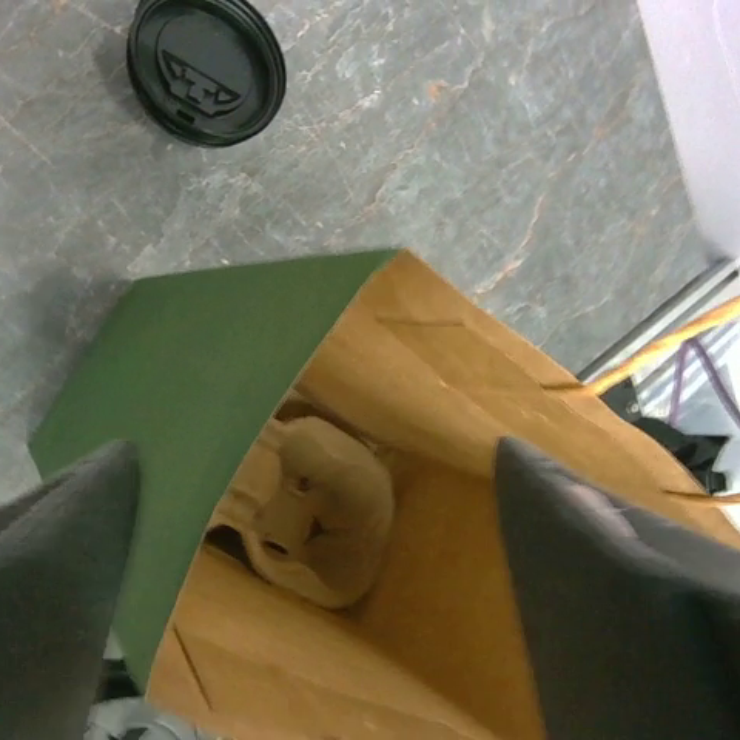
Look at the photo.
Q: lateral offset of the lid from the end effector's fingertips. [millimeters] Don't use digits.
Left by sixty-four millimetres
How far ahead of your fingertips is the lid, counting only the way the gripper faces in millimeters? Don't use digits.
Three hundred four millimetres
